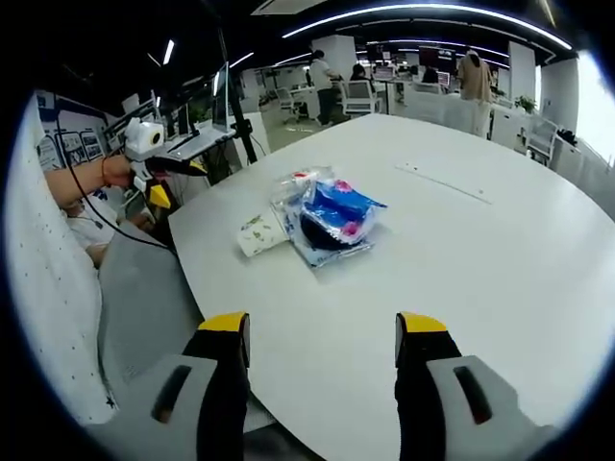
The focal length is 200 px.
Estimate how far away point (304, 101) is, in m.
4.055
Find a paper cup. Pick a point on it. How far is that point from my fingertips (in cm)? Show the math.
Where the fingertips would meet: pixel (335, 306), depth ≈ 12.8 cm
Paper cup: pixel (261, 232), depth ≈ 32.9 cm
Ahead = object depth - fingertip depth = 32.9 - 12.8 = 20.1 cm
Right of the fingertips ≈ -10.5 cm
Down from the fingertips ≈ -4.0 cm
Distance = √(ahead² + right² + down²) = √(20.1² + (-10.5)² + (-4.0)²) = 23.0 cm
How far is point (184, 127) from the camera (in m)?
1.102
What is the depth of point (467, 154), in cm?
54.9
